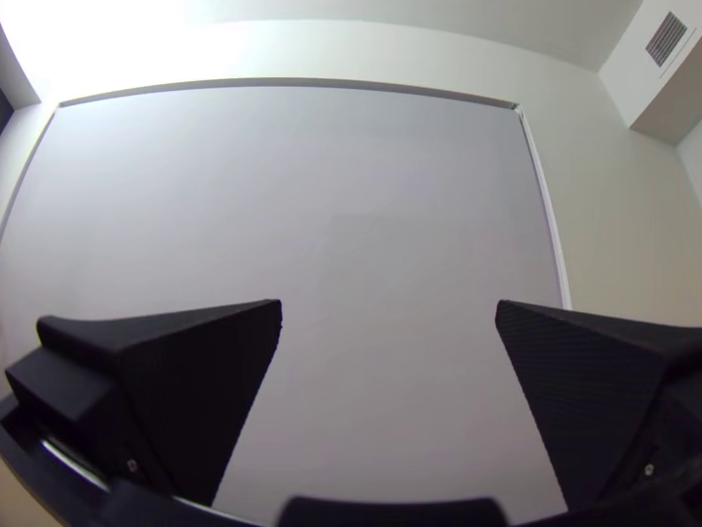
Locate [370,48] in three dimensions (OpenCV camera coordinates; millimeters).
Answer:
(51, -749, 1000)

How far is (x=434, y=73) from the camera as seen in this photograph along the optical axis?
0.965 metres

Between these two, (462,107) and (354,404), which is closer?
(354,404)

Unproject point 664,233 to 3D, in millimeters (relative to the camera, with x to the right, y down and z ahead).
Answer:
(1088, -65, 786)

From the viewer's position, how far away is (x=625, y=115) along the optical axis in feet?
3.139

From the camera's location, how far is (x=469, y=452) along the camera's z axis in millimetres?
606

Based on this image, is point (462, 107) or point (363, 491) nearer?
point (363, 491)

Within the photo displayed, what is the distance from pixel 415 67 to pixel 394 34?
22.0 centimetres

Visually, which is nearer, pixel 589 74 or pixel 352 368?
pixel 352 368

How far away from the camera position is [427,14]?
100.9 centimetres

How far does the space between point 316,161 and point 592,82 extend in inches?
51.09

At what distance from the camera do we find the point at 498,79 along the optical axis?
982mm

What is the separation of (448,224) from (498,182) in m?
0.211

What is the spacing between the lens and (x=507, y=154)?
862mm

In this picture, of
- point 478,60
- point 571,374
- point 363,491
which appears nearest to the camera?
point 571,374

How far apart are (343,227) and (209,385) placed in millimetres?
713

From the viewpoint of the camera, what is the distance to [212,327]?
70 millimetres

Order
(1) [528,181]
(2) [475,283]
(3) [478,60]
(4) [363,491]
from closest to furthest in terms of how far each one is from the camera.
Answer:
(4) [363,491] → (2) [475,283] → (1) [528,181] → (3) [478,60]

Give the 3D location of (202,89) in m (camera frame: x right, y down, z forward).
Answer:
(-0.516, -0.553, 0.926)

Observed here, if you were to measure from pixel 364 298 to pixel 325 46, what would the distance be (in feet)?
2.888

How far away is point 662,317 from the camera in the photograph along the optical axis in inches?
26.74

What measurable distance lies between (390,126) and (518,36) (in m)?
0.808

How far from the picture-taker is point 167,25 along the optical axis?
1038mm
